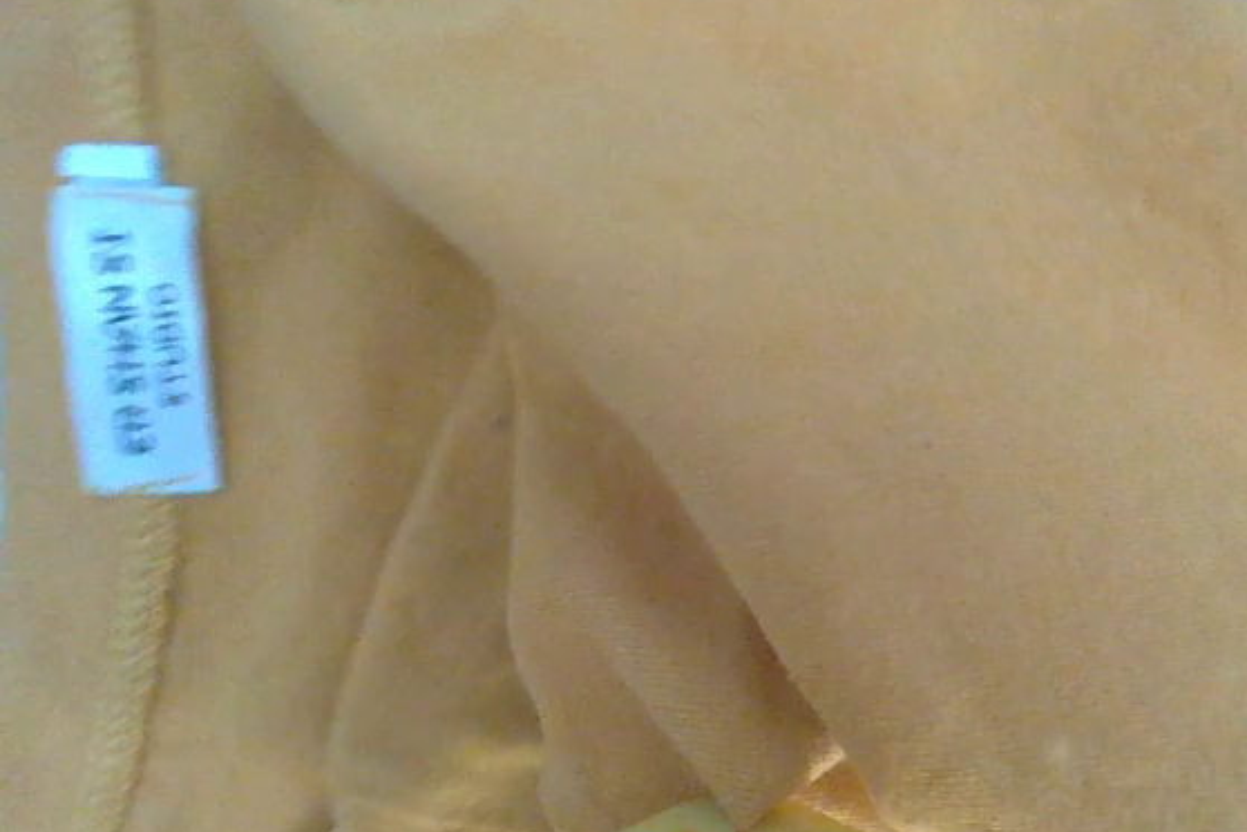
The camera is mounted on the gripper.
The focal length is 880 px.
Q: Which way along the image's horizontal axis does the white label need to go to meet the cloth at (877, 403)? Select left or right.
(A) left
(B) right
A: (B) right
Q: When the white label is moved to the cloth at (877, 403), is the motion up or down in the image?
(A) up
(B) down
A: (B) down
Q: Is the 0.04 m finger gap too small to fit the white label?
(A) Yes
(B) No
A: (B) No
